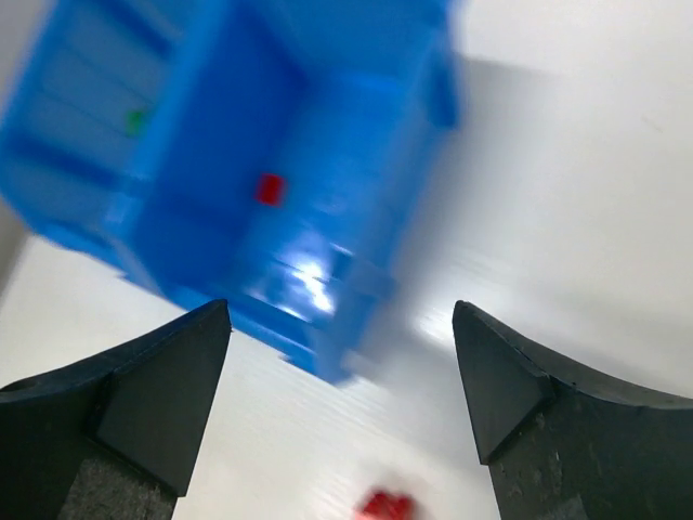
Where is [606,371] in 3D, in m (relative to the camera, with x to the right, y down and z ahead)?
(0.153, 0.069, 0.256)

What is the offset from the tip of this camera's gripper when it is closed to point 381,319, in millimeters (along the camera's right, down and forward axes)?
(24, 25, 154)

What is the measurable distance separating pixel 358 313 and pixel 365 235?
63 millimetres

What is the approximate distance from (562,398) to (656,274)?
239 mm

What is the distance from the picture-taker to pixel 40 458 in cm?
6.2

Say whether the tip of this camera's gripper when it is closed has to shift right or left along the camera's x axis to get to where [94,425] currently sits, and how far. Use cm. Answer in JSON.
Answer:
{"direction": "left", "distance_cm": 4.1}

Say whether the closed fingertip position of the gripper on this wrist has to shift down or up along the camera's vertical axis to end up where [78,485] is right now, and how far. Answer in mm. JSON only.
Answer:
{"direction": "down", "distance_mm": 20}

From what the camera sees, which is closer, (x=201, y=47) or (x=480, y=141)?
(x=201, y=47)

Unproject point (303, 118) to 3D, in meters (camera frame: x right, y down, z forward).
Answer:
(-0.043, -0.114, 0.350)

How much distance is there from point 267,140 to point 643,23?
0.279 m

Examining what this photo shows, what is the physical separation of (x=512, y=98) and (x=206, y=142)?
8.55 inches

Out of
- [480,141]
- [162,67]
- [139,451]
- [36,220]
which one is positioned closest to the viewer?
[139,451]

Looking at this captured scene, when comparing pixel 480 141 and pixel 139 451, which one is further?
pixel 480 141

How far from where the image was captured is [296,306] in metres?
0.324

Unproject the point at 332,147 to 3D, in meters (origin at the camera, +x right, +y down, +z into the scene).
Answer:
(-0.018, -0.086, 0.337)

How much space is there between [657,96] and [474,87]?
0.117m

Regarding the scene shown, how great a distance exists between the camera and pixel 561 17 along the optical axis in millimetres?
302

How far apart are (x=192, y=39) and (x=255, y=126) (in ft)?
0.256

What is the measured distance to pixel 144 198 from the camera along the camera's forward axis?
0.840 ft

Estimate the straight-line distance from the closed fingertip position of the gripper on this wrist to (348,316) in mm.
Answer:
95

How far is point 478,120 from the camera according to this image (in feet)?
1.007

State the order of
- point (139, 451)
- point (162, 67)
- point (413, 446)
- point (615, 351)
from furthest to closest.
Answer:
point (162, 67), point (413, 446), point (615, 351), point (139, 451)

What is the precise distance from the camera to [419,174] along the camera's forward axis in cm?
30.4

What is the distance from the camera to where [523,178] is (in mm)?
291

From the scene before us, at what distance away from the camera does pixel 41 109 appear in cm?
32.6

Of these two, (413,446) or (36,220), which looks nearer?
(413,446)

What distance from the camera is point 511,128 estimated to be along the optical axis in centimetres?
29.9
